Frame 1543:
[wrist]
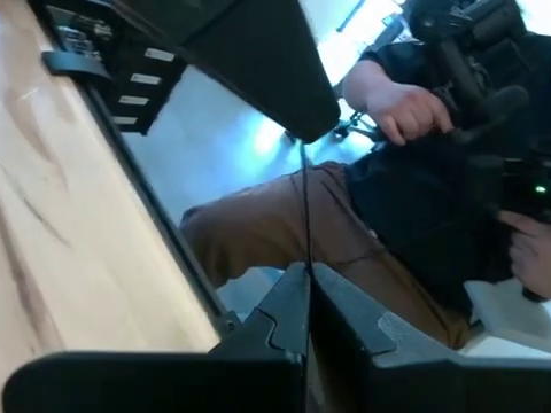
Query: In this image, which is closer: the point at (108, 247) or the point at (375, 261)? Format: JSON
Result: {"value": "point at (108, 247)"}
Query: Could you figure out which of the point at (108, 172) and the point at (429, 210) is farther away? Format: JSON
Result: {"value": "point at (429, 210)"}
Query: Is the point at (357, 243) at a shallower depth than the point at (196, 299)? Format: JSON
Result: {"value": false}
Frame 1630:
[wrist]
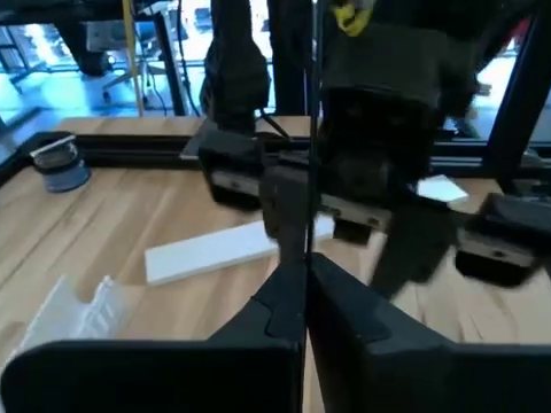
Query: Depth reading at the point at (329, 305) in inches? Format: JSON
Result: {"value_in": 2.9}
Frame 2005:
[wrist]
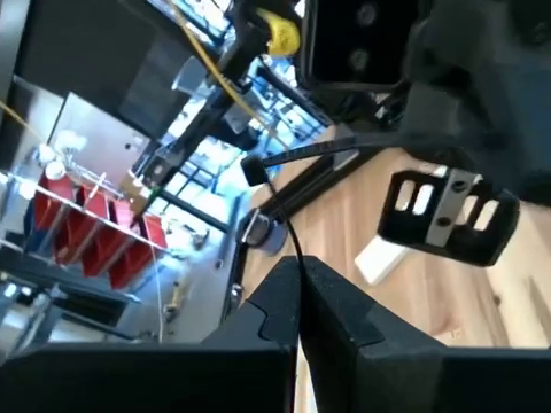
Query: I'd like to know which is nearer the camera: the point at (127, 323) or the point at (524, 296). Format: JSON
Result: {"value": "point at (524, 296)"}
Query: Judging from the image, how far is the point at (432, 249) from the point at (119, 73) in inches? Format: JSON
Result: {"value_in": 141.7}
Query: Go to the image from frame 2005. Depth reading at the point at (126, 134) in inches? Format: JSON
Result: {"value_in": 141.3}
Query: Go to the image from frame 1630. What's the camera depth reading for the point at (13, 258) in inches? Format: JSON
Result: {"value_in": 17.9}
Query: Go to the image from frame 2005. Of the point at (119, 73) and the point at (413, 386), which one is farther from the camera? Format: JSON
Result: {"value": "point at (119, 73)"}
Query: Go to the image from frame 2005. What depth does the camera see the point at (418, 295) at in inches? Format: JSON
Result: {"value_in": 15.6}
